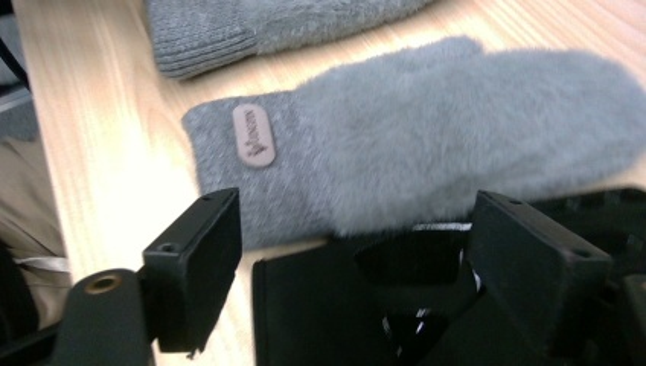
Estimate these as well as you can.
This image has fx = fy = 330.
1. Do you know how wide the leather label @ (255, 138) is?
0.6 inches
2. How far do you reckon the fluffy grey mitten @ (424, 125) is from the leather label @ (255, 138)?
3.1 inches
